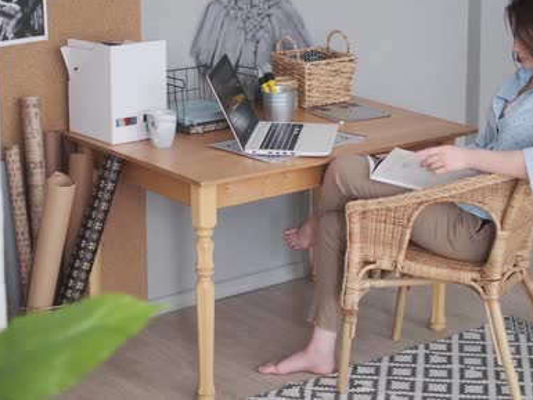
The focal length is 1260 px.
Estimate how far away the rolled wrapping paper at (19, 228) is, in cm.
326.8
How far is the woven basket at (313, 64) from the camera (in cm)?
361.3
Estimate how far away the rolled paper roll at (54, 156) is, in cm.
333.6
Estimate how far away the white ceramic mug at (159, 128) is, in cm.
318.4
